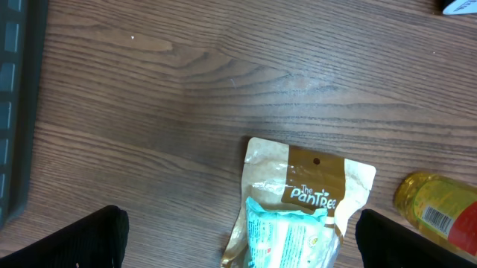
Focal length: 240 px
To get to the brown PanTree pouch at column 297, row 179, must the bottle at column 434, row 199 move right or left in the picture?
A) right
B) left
B
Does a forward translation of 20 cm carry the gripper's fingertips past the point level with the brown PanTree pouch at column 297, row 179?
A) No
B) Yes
B
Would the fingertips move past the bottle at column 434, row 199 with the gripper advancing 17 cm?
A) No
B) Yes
B
